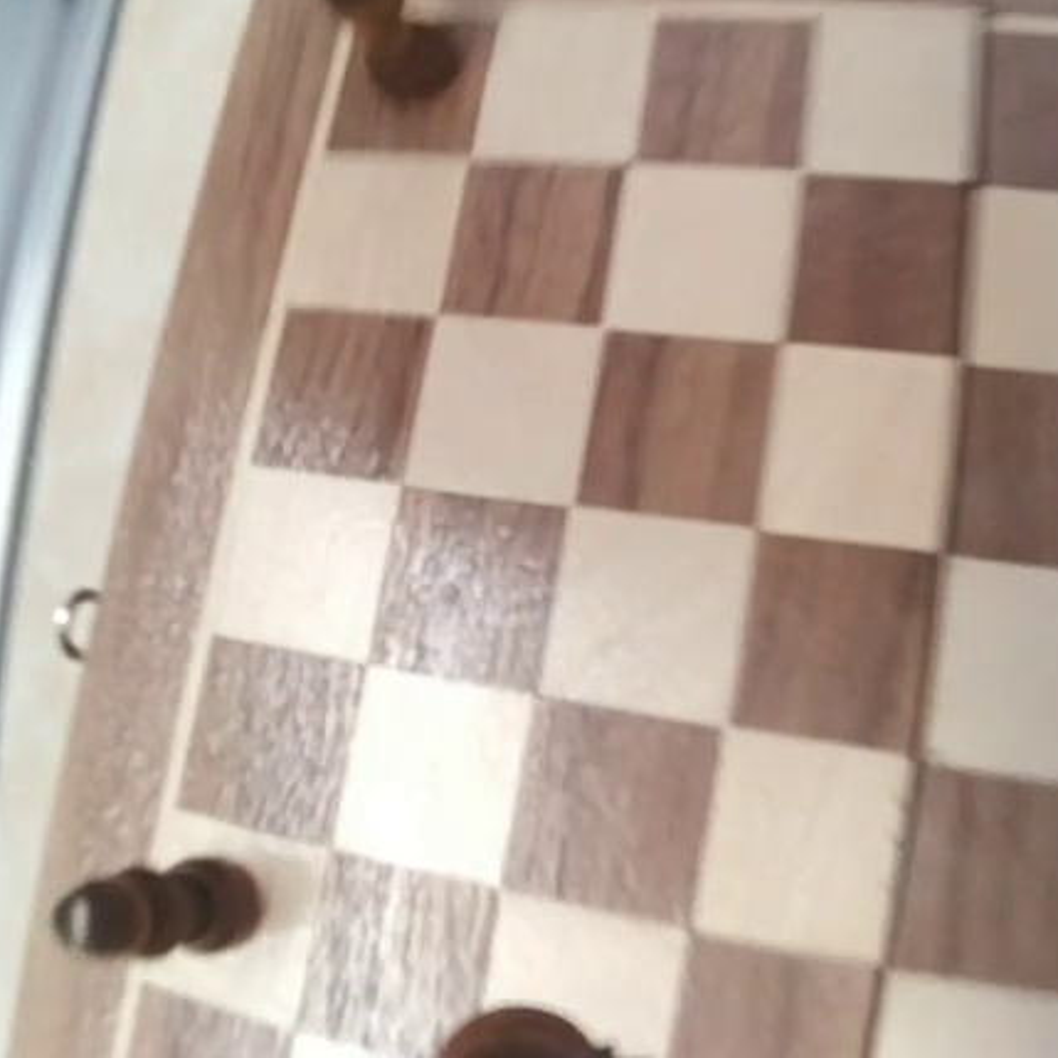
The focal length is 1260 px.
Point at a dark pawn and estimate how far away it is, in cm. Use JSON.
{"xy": [203, 903], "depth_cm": 18.9}
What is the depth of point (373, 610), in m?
0.208
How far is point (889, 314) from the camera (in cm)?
19.5
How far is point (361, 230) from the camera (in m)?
0.228
